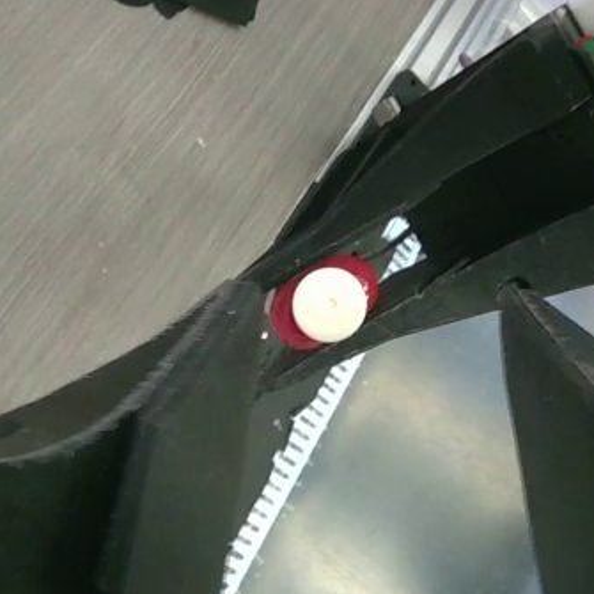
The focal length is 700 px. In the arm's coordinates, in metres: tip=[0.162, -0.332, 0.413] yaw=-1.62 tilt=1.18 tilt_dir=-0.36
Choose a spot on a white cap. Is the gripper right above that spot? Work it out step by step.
White cap: at (328, 304)
Going straight down, the gripper lands at: (288, 295)
Error right in the image ≈ 0.010 m
Error up in the image ≈ -0.003 m
Image right, in the arm's axes = (cos(yaw), sin(yaw)) = (cos(-1.62), sin(-1.62)) = (-0.049, -0.999)
Image up, in the arm's axes = (-sin(yaw), cos(yaw)) = (0.999, -0.049)
Move = error right * image right + error up * image up = 0.010 * (-0.049, -0.999) + (-0.003) * (0.999, -0.049) = (-0.003, -0.010) m
Goal = tip + move = (0.162, -0.332) + (-0.003, -0.010) = (0.159, -0.342) m
Length of the move = sqrt((-0.003)^2 + (-0.010)^2) = 0.010 m
Lined up (within 0.02 m)? 0.010 < 0.02, so yes
